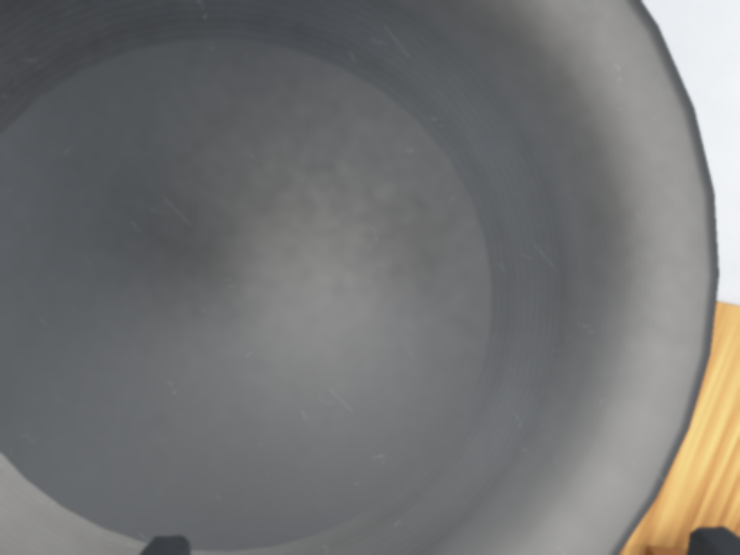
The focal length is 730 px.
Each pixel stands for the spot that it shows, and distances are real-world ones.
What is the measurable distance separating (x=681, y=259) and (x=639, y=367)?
2.9 cm

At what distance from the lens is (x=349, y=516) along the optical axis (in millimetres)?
198

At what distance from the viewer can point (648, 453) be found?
183 millimetres

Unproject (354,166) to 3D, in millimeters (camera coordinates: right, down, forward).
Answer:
(-4, -26, 172)

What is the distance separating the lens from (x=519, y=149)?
6.72 inches

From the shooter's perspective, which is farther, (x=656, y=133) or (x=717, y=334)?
(x=717, y=334)

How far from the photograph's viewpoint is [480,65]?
0.534ft

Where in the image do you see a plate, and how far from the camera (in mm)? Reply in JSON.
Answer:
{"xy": [346, 275], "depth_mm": 179}

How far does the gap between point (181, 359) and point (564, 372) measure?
0.10 m

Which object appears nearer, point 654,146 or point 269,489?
point 654,146

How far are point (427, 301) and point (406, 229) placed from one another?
19mm

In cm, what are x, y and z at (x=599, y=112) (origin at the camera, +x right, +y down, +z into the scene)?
(5.1, -3.6, 16.2)

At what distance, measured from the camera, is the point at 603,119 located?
0.16 metres

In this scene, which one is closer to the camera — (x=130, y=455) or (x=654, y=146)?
(x=654, y=146)

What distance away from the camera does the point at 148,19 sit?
0.15 meters

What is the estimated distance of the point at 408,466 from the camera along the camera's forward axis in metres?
0.20

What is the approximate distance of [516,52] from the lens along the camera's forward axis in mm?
159

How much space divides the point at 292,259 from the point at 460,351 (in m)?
0.05
